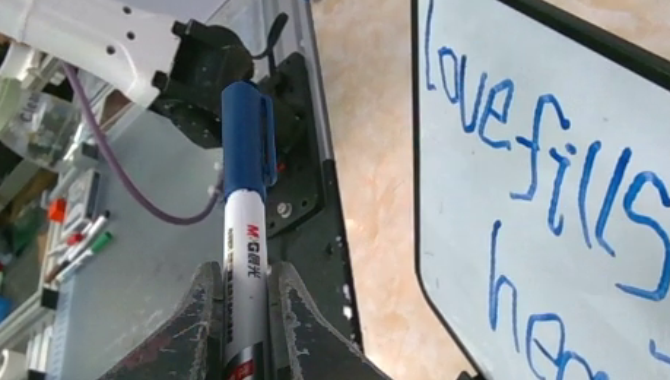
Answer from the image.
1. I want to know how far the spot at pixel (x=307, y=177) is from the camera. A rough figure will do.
Looking through the camera, the spot at pixel (x=307, y=177) is about 0.55 metres away.
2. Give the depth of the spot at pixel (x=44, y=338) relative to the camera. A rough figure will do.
The camera sees the spot at pixel (x=44, y=338) at a depth of 0.83 metres.
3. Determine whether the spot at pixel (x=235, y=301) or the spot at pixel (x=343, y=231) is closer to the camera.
In the depth comparison of the spot at pixel (x=235, y=301) and the spot at pixel (x=343, y=231), the closer one is the spot at pixel (x=235, y=301).
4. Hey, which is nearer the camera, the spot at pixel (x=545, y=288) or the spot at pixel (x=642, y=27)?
Looking at the spot at pixel (x=545, y=288) and the spot at pixel (x=642, y=27), what sits nearer the lens is the spot at pixel (x=545, y=288).
